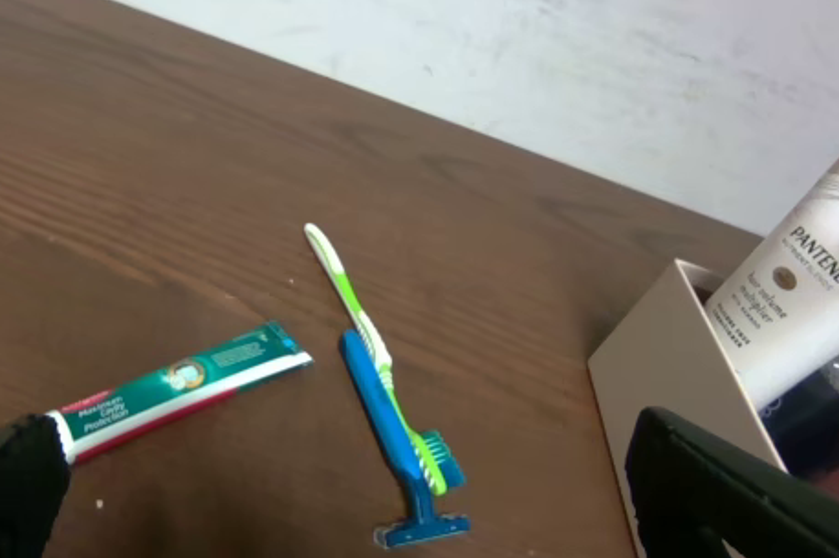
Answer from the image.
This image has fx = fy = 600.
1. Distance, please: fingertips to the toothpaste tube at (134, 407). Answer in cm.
16.9
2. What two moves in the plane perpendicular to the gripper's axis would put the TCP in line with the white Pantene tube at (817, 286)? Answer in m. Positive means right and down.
0.207, 0.059
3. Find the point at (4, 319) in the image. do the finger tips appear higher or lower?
lower
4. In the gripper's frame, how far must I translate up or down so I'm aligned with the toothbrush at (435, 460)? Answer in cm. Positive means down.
14.3
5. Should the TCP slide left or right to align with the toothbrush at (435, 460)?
right
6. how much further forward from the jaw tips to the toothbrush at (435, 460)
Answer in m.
0.129
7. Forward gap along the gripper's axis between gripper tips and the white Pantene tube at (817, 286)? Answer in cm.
14.5
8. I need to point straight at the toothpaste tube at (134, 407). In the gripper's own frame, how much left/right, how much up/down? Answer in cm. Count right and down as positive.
-8.0, 9.6
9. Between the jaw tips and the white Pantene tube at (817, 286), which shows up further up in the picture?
the white Pantene tube at (817, 286)
